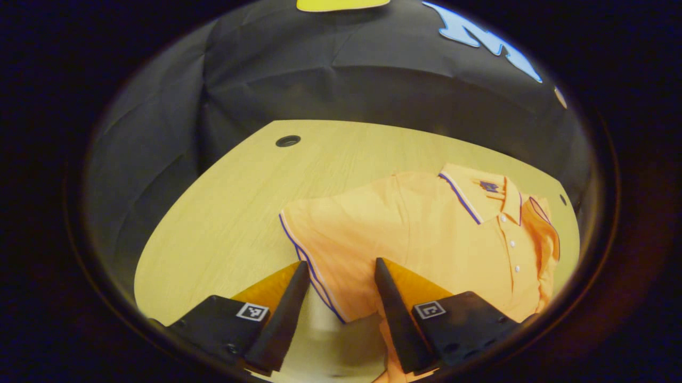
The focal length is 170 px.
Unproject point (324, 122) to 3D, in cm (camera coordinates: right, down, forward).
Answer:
(-4.6, -23.7, 44.1)

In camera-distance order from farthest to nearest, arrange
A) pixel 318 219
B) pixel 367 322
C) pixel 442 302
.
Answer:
pixel 318 219 > pixel 367 322 > pixel 442 302

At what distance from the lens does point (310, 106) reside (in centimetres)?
43.9

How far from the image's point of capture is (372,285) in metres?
0.133

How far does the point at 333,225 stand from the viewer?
17.7 centimetres

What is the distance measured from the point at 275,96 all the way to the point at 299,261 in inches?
20.98

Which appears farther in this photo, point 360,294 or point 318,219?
point 318,219

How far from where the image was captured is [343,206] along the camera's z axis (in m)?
0.197

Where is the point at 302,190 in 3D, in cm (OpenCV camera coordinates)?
(-5.4, -0.8, 23.6)

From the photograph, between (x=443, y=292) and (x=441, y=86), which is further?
(x=441, y=86)

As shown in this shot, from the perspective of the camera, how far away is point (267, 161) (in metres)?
0.295

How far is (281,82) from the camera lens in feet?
1.257

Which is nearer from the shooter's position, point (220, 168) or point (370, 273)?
point (370, 273)

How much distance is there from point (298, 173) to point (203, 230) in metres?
0.182

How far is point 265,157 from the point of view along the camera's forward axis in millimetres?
306

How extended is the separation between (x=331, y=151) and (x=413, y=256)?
0.245 meters

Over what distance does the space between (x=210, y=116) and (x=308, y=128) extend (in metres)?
0.507

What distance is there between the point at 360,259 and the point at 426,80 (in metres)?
0.462

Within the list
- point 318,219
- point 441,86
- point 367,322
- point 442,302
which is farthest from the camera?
point 441,86

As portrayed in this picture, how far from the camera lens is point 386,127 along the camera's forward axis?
39.8 centimetres

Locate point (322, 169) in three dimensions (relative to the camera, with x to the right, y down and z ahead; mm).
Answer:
(-29, -46, 268)

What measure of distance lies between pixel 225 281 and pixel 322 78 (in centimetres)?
53.4

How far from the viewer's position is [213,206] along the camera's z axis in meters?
0.213
